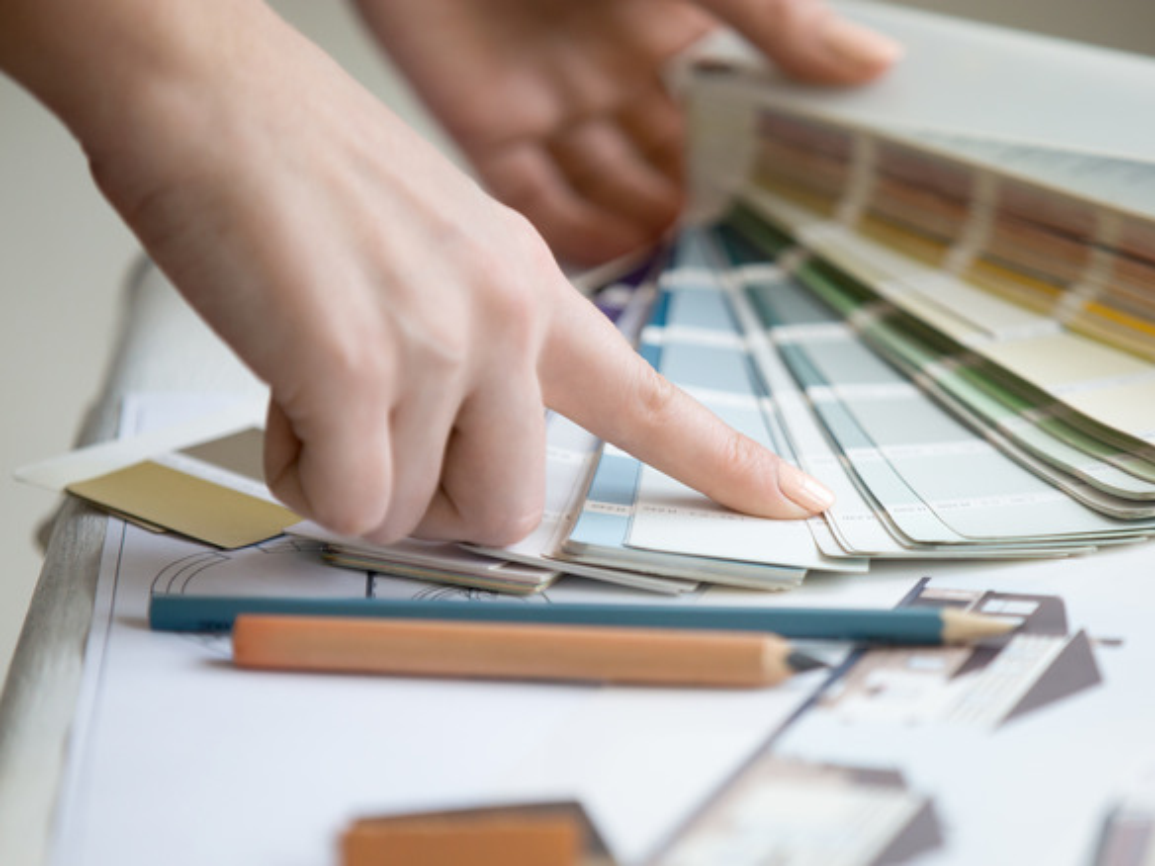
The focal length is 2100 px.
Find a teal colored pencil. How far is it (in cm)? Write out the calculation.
Position in the image: (608, 613)
Opposite edges: (151, 607), (1017, 625)
Size in pixels = √((1017 − 151)² + (625 − 607)²) = 866 px
Actual size ≈ 16.7 cm
Distance = focal length × actual size / size in pixels = 2100 × 16.7 / 866 = 40.5 cm
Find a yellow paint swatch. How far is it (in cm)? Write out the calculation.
Position in the image: (186, 505)
Opposite edges: (66, 487), (293, 524)
Size in pixels = √((293 − 66)² + (524 − 487)²) = 230 px
Actual size ≈ 5.2 cm
Distance = focal length × actual size / size in pixels = 2100 × 5.2 / 230 = 47.5 cm
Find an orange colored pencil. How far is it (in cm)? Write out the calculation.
Position in the image: (517, 651)
Opposite edges: (232, 639), (821, 663)
Size in pixels = √((821 − 232)² + (663 − 639)²) = 589 px
Actual size ≈ 11.2 cm
Distance = focal length × actual size / size in pixels = 2100 × 11.2 / 589 = 39.9 cm
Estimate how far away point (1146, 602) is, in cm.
42.0
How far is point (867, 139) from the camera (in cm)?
60.9
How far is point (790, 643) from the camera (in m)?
0.408
